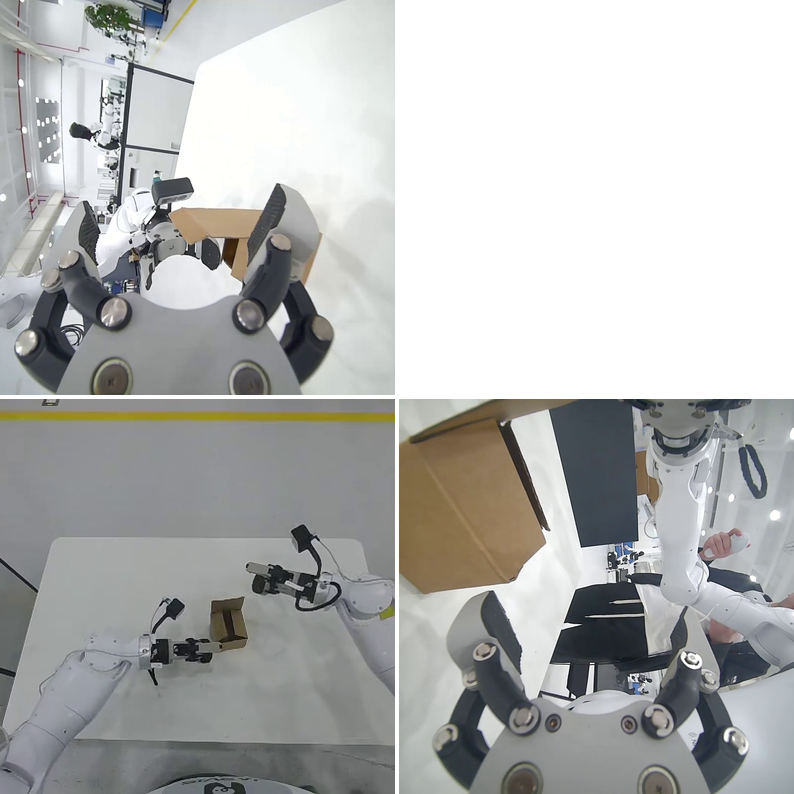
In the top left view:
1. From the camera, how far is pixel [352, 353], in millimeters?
184
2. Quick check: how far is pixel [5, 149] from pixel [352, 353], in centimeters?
698.3
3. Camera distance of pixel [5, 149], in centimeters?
427.5
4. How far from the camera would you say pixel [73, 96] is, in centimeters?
518.9
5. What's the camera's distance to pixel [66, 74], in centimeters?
493.5
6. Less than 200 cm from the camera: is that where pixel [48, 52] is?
no
